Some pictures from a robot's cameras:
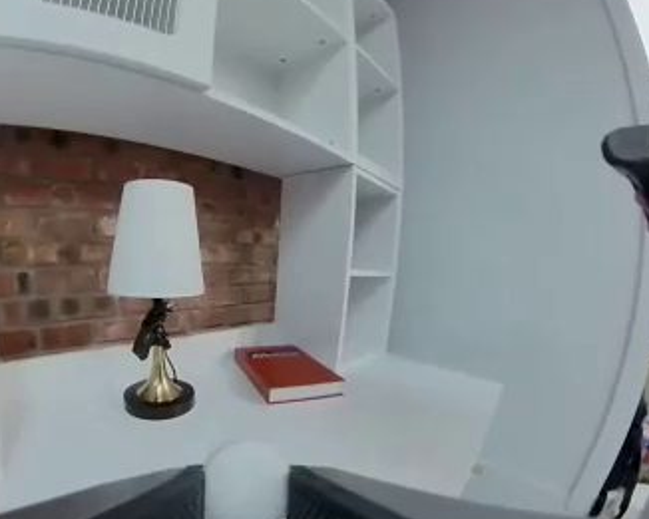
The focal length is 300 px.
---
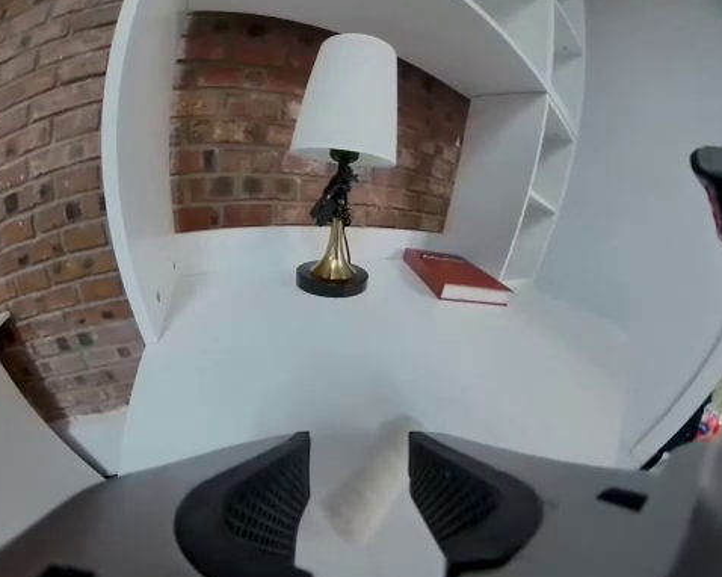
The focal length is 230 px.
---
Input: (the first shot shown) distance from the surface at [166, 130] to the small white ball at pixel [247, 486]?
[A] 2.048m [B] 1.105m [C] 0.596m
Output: C
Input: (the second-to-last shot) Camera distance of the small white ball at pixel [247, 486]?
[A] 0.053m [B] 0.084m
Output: B
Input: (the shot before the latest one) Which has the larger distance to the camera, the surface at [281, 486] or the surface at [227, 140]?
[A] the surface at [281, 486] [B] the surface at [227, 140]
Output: B
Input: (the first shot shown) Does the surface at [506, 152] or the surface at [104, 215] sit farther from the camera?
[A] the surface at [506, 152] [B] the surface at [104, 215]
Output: A
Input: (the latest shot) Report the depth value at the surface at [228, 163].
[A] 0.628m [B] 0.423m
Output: B
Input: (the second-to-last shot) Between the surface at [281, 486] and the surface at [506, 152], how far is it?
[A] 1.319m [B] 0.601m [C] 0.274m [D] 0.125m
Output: A
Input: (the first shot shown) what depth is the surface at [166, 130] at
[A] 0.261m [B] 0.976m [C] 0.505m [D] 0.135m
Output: C
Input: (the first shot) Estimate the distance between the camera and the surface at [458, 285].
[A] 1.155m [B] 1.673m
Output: A
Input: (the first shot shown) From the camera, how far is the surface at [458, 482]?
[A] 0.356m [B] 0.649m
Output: A
